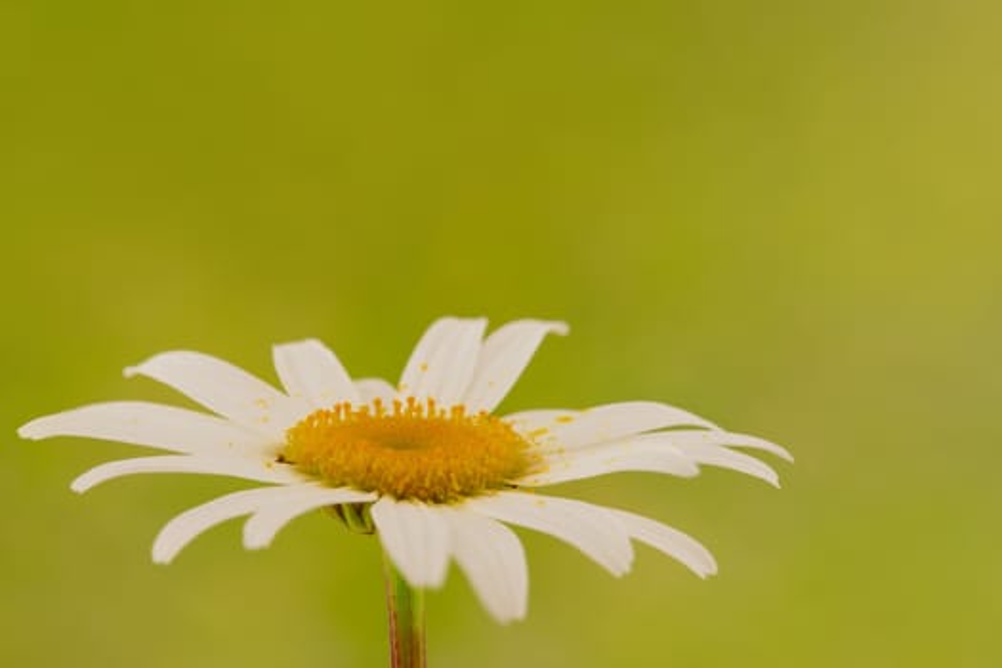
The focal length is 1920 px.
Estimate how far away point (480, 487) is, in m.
0.121
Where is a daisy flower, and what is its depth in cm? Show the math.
Location: (409, 455)
Endpoints: (25, 426), (775, 483)
Apparent span = √((775 - 25)² + (483 - 426)²) = 752 px
True span ≈ 4.8 cm
Depth = focal length × true span / apparent span = 1920 × 4.8 / 752 = 12.3 cm
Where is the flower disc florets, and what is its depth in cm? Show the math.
Location: (409, 451)
Endpoints: (287, 441), (535, 459)
Apparent span = √((535 - 287)² + (459 - 441)²) = 249 px
True span ≈ 1.6 cm
Depth = focal length × true span / apparent span = 1920 × 1.6 / 249 = 12.3 cm
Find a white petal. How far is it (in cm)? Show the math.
Location: (151, 428)
Endpoints: (18, 430), (273, 443)
Apparent span = √((273 - 18)² + (443 - 430)²) = 255 px
True span ≈ 1.7 cm
Depth = focal length × true span / apparent span = 1920 × 1.7 / 255 = 12.8 cm
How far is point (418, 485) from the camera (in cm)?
11.8
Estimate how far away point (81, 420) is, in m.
0.124
